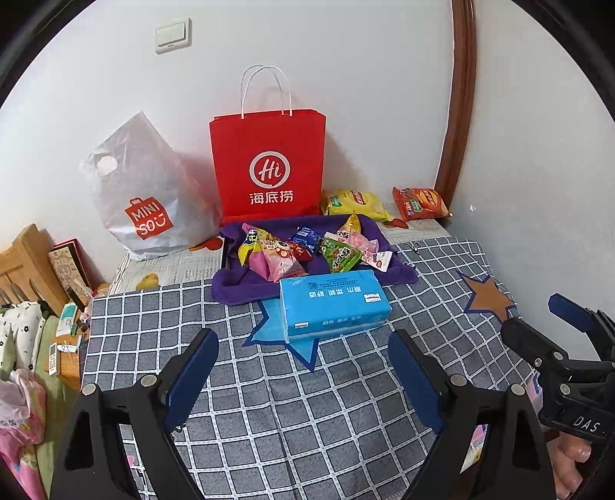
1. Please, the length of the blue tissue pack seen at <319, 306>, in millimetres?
156 millimetres
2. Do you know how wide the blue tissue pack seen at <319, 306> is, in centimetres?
9.3 centimetres
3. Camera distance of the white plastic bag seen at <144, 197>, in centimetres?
36.9 centimetres
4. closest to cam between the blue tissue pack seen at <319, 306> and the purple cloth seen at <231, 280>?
The blue tissue pack
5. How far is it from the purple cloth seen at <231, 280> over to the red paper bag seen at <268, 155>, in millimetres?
256 millimetres
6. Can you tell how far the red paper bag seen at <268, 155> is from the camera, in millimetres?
434 millimetres
